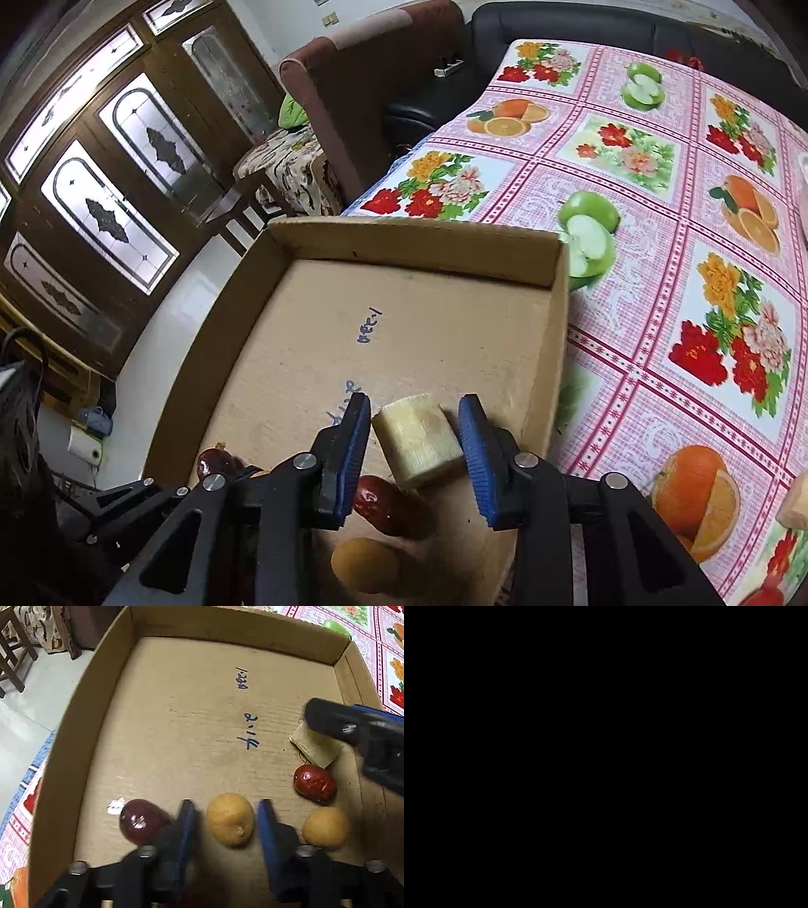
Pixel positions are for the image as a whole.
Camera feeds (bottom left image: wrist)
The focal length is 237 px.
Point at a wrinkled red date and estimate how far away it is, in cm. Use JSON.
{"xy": [315, 783], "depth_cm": 13.4}
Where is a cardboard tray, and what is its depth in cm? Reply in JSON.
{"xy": [168, 708], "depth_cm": 16.2}
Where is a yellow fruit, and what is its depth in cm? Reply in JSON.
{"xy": [230, 824], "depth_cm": 11.6}
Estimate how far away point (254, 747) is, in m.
0.157
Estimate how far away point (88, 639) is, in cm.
111.6
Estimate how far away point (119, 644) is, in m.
0.164
